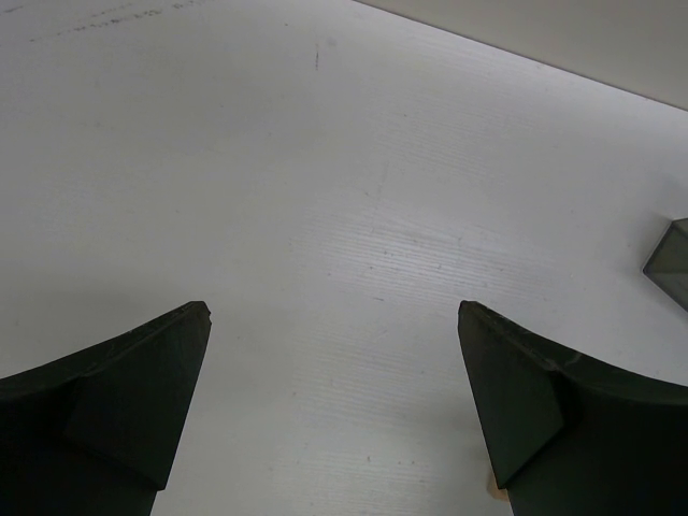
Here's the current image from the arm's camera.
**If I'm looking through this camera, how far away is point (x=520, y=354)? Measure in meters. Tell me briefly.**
The depth of point (x=520, y=354) is 0.095 m.

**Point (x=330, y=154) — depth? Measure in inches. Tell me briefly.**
Measured from the camera, point (x=330, y=154) is 15.2 in away.

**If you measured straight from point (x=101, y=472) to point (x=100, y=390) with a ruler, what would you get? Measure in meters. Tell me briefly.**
Point (x=101, y=472) and point (x=100, y=390) sit about 0.017 m from each other.

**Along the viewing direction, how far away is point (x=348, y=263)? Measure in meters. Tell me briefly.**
The distance between the lens and point (x=348, y=263) is 0.388 m.

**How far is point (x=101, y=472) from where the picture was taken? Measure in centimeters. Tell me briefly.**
From the lens, point (x=101, y=472) is about 8.7 cm away.

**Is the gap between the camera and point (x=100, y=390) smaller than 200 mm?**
yes

